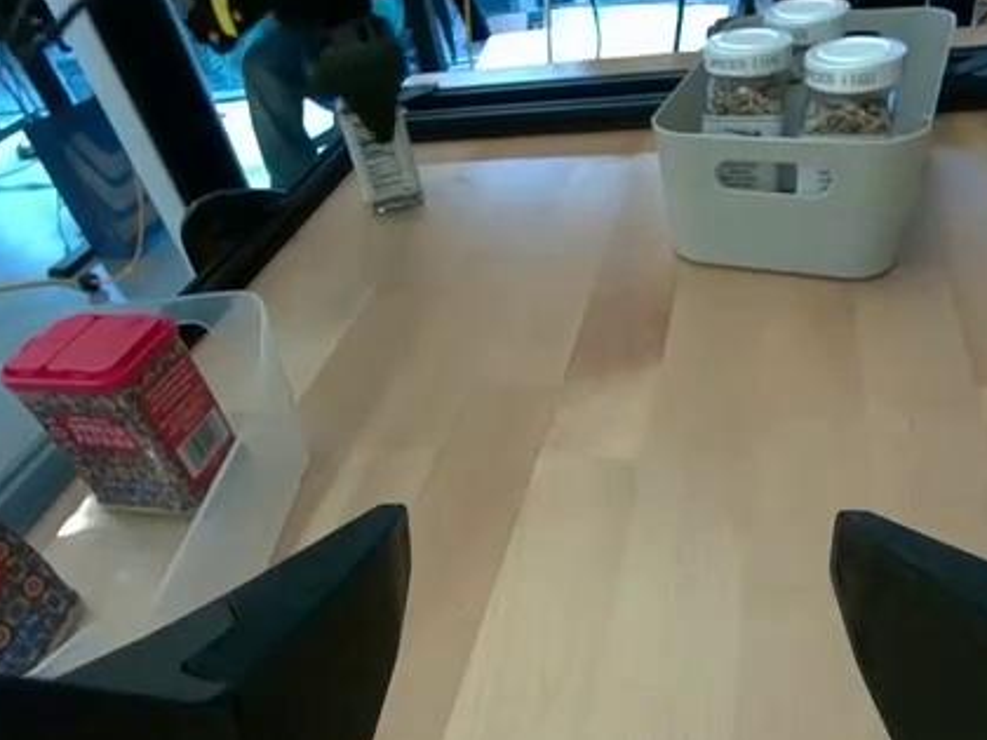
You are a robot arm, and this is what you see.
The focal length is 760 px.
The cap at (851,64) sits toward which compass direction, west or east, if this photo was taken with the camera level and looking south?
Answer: west
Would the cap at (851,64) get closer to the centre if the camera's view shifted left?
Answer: no
